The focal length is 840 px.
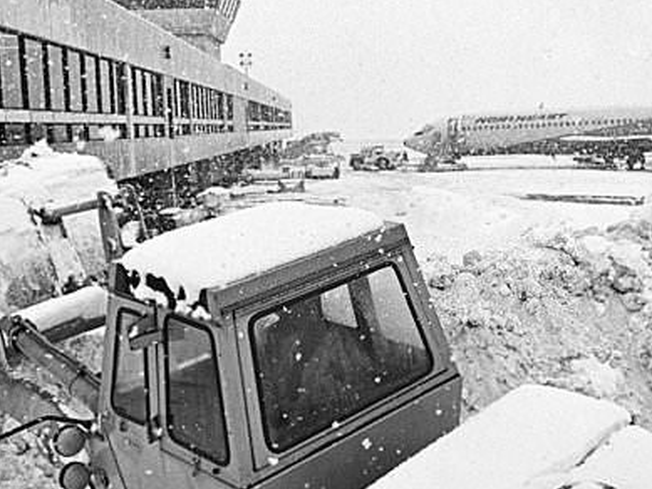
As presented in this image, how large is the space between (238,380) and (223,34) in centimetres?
4406

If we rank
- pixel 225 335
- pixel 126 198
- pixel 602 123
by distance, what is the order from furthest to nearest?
pixel 602 123
pixel 126 198
pixel 225 335

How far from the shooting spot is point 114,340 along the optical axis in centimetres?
352

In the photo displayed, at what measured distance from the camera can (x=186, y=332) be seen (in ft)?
10.4

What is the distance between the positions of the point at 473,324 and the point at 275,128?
5500cm

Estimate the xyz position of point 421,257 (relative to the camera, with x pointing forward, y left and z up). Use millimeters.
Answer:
(10055, -1176, -160)

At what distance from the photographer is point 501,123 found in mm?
37776

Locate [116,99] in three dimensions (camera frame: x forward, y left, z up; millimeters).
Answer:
(17413, 4130, 2878)

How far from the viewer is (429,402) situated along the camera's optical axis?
3496mm

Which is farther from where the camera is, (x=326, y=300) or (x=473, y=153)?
(x=473, y=153)

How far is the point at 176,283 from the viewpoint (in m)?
3.13

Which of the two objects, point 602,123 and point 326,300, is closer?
point 326,300

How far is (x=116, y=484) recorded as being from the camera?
145 inches

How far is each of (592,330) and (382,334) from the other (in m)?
4.87

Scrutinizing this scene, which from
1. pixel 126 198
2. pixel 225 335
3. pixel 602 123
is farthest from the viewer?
pixel 602 123

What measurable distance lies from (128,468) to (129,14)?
16839mm

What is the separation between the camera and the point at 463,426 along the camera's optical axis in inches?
122

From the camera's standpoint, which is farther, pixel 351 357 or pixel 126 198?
pixel 126 198

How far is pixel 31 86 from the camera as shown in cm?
1251

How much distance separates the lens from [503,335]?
7.43 metres

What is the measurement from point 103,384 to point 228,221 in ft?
2.87

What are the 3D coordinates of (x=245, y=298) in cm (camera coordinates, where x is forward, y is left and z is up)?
(303, 28, -20)

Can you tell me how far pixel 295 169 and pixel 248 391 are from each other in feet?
104
